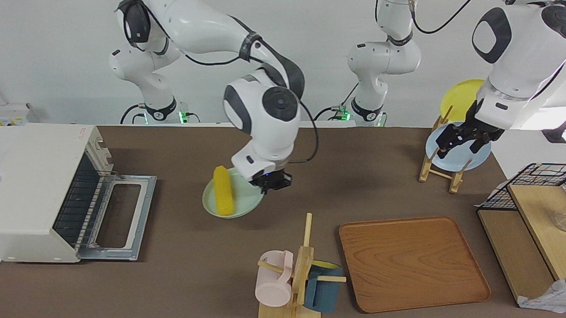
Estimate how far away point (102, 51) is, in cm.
162.2
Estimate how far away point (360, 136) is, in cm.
122.1
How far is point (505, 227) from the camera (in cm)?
98.9
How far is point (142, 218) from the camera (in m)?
0.962
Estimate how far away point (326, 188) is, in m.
1.083
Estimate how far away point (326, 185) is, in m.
1.092
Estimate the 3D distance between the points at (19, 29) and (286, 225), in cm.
157.0
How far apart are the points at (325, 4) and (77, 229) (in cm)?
137.9
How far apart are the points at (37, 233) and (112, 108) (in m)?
1.351
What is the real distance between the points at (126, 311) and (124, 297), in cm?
3.8
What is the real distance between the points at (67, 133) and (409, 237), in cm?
104.2
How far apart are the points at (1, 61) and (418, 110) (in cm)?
233.1
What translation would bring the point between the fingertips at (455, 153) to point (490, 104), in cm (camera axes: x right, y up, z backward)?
-4.4, 7.4, 18.9
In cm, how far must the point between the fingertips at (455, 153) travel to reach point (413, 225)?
27.2
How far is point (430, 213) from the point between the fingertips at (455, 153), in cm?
27.5
